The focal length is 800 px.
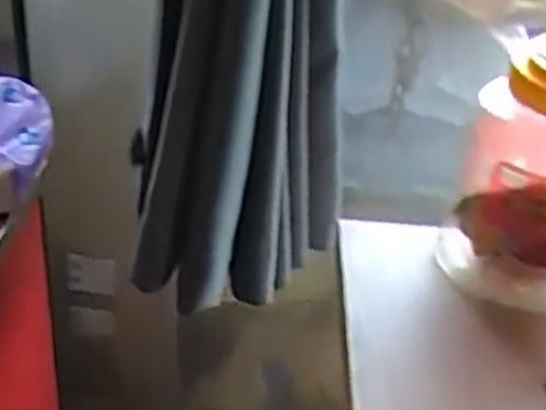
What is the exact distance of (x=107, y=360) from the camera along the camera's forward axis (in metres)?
1.29

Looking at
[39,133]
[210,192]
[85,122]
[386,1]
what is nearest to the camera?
[210,192]

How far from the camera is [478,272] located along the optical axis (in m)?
0.55

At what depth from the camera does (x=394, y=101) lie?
3.659ft

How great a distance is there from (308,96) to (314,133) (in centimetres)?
4.5

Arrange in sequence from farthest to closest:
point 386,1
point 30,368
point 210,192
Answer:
point 386,1 → point 30,368 → point 210,192

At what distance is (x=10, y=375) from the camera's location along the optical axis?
77.2cm

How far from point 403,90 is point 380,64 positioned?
0.07 m

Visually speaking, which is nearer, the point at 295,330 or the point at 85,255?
the point at 85,255

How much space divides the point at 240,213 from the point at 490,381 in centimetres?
24.5

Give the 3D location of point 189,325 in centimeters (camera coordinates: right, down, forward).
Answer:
(-13.1, 18.9, 126.7)

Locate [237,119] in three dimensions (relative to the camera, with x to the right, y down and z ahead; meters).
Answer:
(-0.028, -0.066, 0.622)

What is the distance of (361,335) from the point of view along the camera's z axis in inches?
19.96

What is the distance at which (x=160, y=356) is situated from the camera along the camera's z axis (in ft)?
4.21

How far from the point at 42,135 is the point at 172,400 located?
29.34 inches

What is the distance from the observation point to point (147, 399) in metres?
1.34

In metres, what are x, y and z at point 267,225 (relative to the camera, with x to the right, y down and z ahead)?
(-0.005, 0.017, 0.682)

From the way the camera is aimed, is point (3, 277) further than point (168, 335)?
No

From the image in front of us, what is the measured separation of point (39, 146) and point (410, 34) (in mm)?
521

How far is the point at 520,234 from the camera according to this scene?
518 mm

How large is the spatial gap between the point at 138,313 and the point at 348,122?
42.6 cm

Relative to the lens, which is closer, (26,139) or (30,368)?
(26,139)

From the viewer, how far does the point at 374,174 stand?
126.2 centimetres
